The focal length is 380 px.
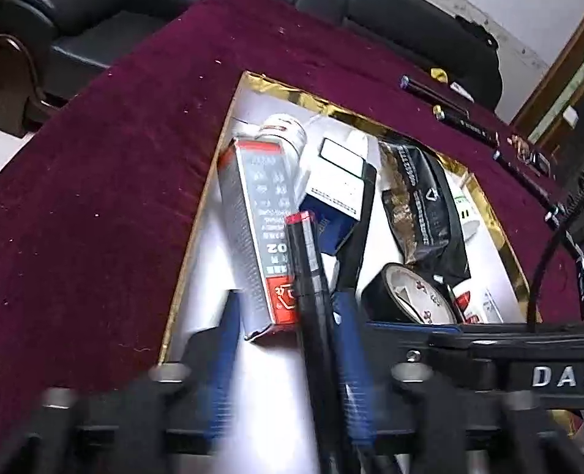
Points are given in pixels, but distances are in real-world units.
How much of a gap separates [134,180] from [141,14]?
132.8cm

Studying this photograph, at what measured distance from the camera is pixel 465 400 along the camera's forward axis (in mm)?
71

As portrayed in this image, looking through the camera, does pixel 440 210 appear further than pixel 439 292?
Yes

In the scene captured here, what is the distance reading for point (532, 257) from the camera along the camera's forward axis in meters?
0.366

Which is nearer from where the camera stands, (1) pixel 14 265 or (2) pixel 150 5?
(1) pixel 14 265

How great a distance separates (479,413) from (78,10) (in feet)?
4.149

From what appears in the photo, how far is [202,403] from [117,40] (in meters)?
1.220

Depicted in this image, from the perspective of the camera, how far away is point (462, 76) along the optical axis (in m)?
1.456

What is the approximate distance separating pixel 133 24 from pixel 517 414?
139.7cm

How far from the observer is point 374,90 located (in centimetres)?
46.5

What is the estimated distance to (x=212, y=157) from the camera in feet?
0.763

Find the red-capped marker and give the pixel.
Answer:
(321,380)

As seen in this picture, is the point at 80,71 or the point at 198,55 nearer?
the point at 198,55

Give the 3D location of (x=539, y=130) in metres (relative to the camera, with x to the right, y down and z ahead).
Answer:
(1.229, -0.501, 1.516)

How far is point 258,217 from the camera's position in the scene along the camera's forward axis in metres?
0.169

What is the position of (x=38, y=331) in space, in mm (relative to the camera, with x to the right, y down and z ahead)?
(-98, 39, 119)

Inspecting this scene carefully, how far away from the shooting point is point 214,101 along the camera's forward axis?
0.279 meters

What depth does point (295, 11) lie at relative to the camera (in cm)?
58.3
